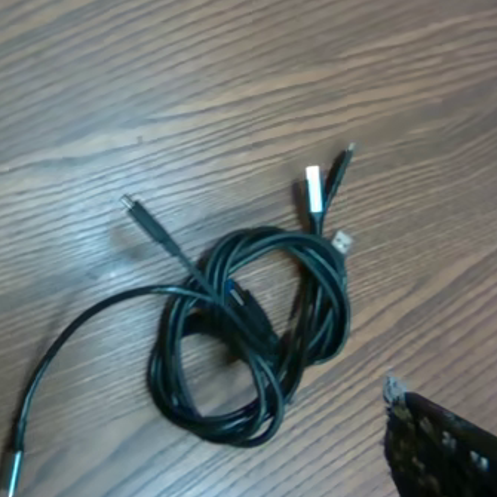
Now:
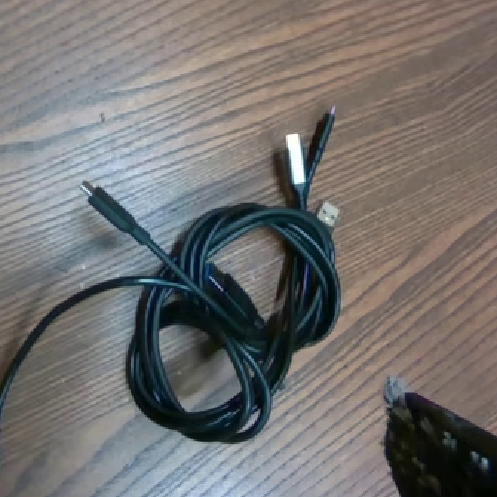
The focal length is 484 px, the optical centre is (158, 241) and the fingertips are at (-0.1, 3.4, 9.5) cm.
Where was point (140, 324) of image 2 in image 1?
[163, 331]
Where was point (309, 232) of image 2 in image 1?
[324, 256]
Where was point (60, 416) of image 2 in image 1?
[82, 414]
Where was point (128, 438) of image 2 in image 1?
[144, 440]
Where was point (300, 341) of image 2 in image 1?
[311, 358]
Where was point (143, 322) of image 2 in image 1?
[167, 329]
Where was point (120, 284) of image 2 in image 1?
[150, 291]
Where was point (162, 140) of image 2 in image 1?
[192, 164]
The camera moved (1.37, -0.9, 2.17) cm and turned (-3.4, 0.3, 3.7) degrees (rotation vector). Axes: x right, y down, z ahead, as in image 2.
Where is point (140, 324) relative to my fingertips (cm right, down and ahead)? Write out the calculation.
Match in image 1: (163, 331)
Lens distortion: small
Corrected for the turn = (163, 331) rotated by (3.4, -0.3, -3.7) degrees = (165, 301)
Shift in x = 165 − 140 = 25 px
Pixels from centre = 165 − 158 = 7 px
Depth = (focal length × move right − pixels from centre × move ahead) / shift = (484 × 1.37 − 7 × 2.17) / 25 = (663.08 − 15.19) / 25 = 647.89 / 25 = 25.9 cm
Right of the camera = (x − centre x) × depth / focal length = (140 − 158) × 25.9 / 484 = -1.0 cm
Down from the camera = (y − centre y) × depth / focal length = (324 − 241) × 25.9 / 484 = 4.4 cm
Offset = (right, down, depth) − fingertips = (-1.0, 4.4, 25.9) − (-0.1, 3.4, 9.5) = (-0.9, 1.0, 16.4) cm
Between the fingers? no
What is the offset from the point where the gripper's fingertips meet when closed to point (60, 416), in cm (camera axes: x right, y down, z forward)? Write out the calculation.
Match in image 1: (82, 414)
Lens distortion: small
Corrected for the turn = (82, 414) rotated by (3.4, -0.3, -3.7) degrees = (91, 387)
Shift in x = 91 − 60 = 31 px
Pixels from centre = 91 − 158 = -67 px
Depth = (focal length × move right − pixels from centre × move ahead) / shift = (484 × 1.37 − (-67) × 2.17) / 31 = (663.08 − (-145.39)) / 31 = 808.47 / 31 = 26.1 cm
Right of the camera = (x − centre x) × depth / focal length = (60 − 158) × 26.1 / 484 = -5.3 cm
Down from the camera = (y − centre y) × depth / focal length = (416 − 241) × 26.1 / 484 = 9.4 cm
Offset = (right, down, depth) − fingertips = (-5.3, 9.4, 26.1) − (-0.1, 3.4, 9.5) = (-5.2, 6.0, 16.6) cm
Between the fingers? no
